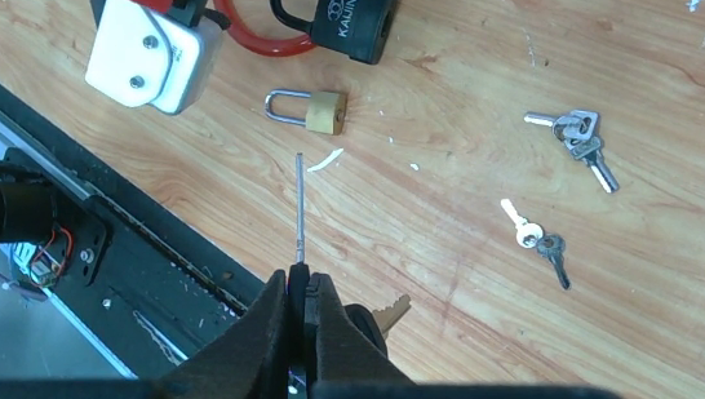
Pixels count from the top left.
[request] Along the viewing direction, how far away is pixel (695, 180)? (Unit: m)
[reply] 0.306 m
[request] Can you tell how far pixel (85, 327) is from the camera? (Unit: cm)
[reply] 54.4 cm
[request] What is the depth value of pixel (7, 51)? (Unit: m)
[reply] 0.631 m
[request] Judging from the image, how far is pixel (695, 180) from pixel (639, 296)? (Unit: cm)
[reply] 7.0 cm
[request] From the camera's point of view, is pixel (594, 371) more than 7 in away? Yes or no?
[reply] yes
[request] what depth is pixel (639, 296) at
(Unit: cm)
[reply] 31.6 cm
